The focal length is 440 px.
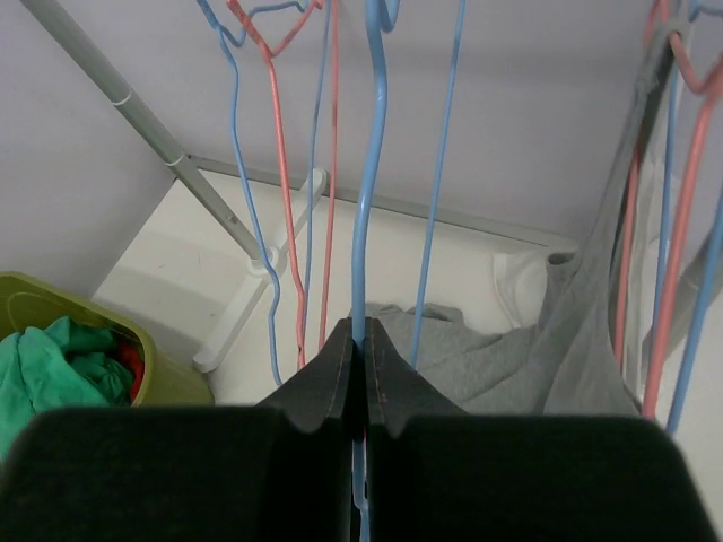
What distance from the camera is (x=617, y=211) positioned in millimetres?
285

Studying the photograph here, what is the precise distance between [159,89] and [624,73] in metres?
0.68

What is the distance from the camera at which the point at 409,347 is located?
56.2 cm

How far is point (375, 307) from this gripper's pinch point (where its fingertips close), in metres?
0.46

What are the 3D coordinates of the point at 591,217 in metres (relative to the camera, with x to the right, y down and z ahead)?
(0.288, -0.075, 0.552)

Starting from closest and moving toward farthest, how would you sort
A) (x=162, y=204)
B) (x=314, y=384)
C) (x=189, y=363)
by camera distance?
(x=314, y=384) < (x=189, y=363) < (x=162, y=204)

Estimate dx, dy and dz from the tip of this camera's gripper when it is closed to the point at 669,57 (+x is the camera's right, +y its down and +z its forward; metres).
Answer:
(0.175, -0.142, 0.098)

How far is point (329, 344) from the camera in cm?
11.5

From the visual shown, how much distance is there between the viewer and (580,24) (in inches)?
14.34

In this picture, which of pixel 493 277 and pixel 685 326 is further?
pixel 493 277

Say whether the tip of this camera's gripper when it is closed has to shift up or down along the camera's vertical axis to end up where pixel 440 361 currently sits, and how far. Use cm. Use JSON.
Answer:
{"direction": "down", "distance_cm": 8.7}

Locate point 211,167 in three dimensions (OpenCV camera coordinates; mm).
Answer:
(-295, -213, 858)

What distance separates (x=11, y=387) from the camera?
463 mm

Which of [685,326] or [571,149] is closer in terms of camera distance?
[685,326]

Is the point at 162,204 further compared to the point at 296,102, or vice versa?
the point at 162,204

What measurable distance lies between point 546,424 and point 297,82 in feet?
2.00

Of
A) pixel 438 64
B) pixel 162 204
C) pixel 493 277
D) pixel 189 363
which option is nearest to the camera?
pixel 438 64

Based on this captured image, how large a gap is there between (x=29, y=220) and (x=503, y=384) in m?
0.77

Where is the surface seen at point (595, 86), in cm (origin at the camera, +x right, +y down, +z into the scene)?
(21.6, -17.6, 40.4)

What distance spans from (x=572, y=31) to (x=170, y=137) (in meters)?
0.40

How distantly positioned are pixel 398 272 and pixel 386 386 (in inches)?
21.74

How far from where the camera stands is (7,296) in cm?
63.4

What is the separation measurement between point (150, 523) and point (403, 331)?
55.0 cm

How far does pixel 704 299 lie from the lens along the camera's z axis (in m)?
0.28

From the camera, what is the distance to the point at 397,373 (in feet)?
0.31

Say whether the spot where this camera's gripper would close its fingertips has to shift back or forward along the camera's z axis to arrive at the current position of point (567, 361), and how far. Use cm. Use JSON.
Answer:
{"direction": "forward", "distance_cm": 19.7}

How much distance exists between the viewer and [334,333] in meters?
0.13
